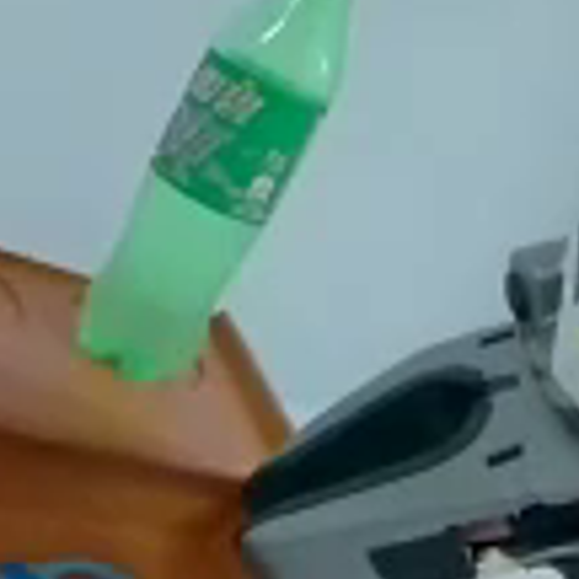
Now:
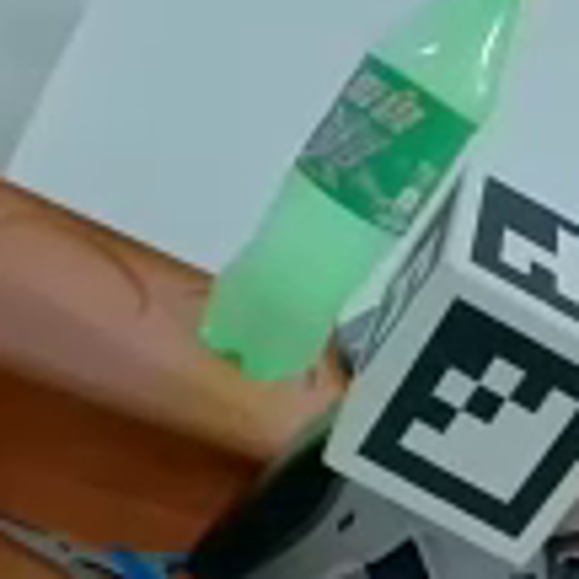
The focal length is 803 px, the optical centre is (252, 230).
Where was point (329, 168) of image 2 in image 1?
[180, 165]
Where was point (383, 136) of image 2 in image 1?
[227, 129]
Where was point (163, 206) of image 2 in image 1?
[61, 212]
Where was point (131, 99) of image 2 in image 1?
[15, 109]
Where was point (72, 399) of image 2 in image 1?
out of view
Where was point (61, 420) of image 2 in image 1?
out of view
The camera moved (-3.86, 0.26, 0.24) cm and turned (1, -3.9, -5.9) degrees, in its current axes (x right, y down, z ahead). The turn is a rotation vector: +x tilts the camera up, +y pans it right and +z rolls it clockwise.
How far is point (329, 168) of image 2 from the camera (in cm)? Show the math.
Same point in image 1: (180, 165)
Lens distortion: small
With the camera's turn undone = (180, 165) rotated by (-1, 3.9, 5.9) degrees = (241, 175)
Shift in x = 241 - 329 = -88 px
Pixels from centre = 241 - 252 = -11 px
Depth = (focal length * move right - pixels from centre * move ahead) / shift = (803 * (-3.86) - (-11) * 0.24) / (-88) = (-3099.58 - (-2.64)) / (-88) = -3096.94 / (-88) = 35.2 cm
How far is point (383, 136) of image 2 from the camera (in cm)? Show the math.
Same point in image 1: (227, 129)
Lens distortion: small
With the camera's turn undone = (227, 129) rotated by (-1, 3.9, 5.9) degrees = (291, 144)
Shift in x = 291 - 383 = -92 px
Pixels from centre = 291 - 252 = 39 px
Depth = (focal length * move right - pixels from centre * move ahead) / shift = (803 * (-3.86) - 39 * 0.24) / (-92) = (-3099.58 - 9.36) / (-92) = -3108.94 / (-92) = 33.8 cm
